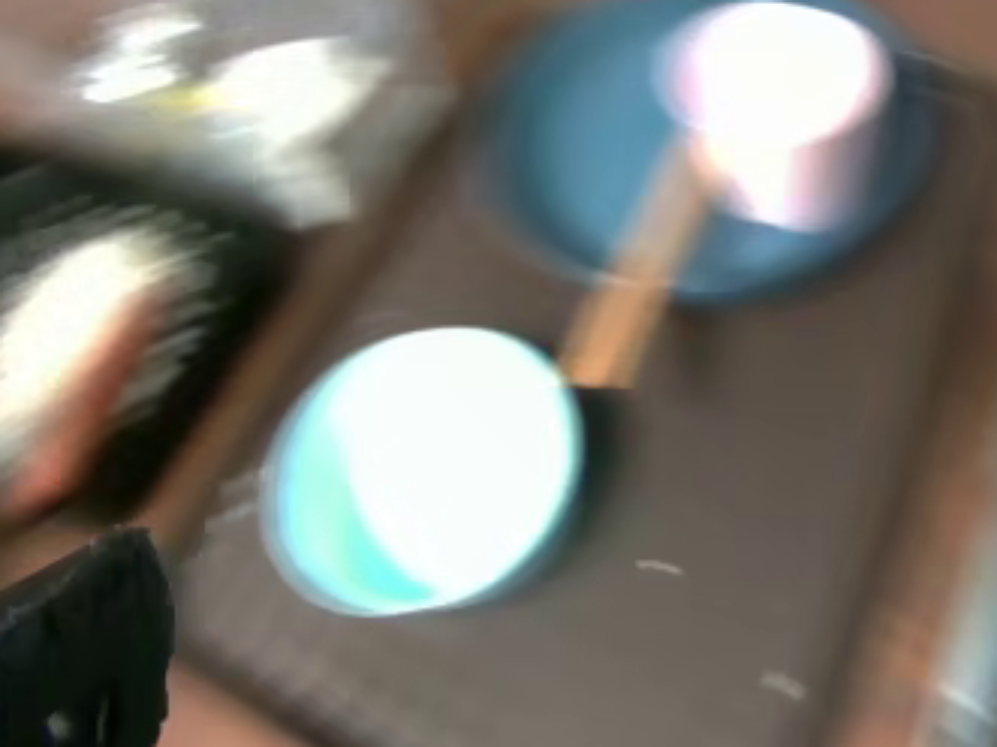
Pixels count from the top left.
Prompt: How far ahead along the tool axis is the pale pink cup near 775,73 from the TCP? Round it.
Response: approx. 14 inches

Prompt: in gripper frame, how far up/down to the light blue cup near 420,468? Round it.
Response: down by 8 inches

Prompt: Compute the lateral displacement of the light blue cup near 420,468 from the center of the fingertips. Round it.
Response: left by 4 inches

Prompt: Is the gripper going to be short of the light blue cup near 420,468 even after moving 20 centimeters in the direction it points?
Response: yes

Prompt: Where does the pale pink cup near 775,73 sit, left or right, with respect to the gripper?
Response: right

